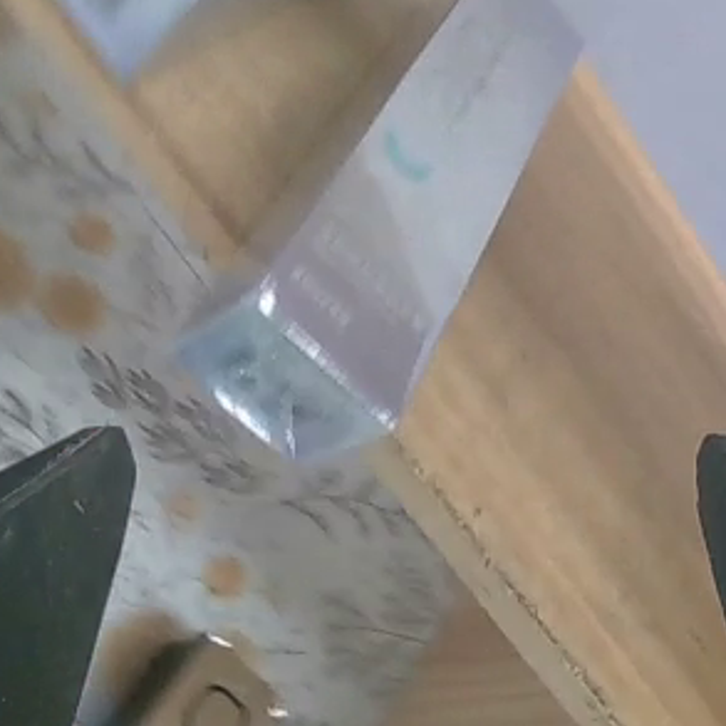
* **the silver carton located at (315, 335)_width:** 4.4 centimetres
